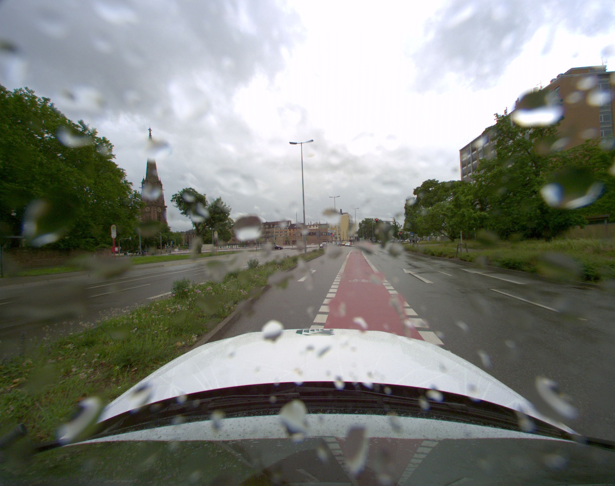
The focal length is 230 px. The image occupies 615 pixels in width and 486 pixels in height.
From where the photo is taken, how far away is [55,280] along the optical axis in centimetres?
1349

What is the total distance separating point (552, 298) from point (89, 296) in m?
14.5

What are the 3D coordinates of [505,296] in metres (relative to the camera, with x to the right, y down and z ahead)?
(5.25, 1.46, 6.22)

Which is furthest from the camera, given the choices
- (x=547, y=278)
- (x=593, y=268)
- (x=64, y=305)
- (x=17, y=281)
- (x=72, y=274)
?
(x=72, y=274)

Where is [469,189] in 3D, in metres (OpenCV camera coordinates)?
(19.91, -6.50, 29.03)

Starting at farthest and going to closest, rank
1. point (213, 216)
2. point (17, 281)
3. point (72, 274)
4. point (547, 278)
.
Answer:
point (213, 216), point (72, 274), point (17, 281), point (547, 278)

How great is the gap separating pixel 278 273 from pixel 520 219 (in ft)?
92.9

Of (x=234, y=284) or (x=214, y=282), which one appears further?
(x=214, y=282)

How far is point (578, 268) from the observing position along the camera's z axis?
25.5ft

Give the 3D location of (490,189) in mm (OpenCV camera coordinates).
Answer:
(20856, -5985, 26870)

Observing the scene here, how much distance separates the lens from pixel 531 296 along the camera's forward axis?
6147 mm

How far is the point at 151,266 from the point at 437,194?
7208 cm

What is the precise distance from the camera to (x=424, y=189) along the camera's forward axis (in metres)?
71.2

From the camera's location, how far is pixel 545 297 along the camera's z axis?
6.01m

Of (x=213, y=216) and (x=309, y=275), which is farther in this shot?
(x=213, y=216)

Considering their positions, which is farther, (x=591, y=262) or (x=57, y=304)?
(x=591, y=262)

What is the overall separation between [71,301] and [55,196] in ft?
83.1

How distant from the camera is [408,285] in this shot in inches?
319

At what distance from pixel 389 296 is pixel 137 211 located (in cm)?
4931

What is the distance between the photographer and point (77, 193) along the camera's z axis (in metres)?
26.1

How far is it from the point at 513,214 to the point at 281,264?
84.1 feet

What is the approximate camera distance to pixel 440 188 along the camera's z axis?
69.3 meters

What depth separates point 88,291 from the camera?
9.87 meters
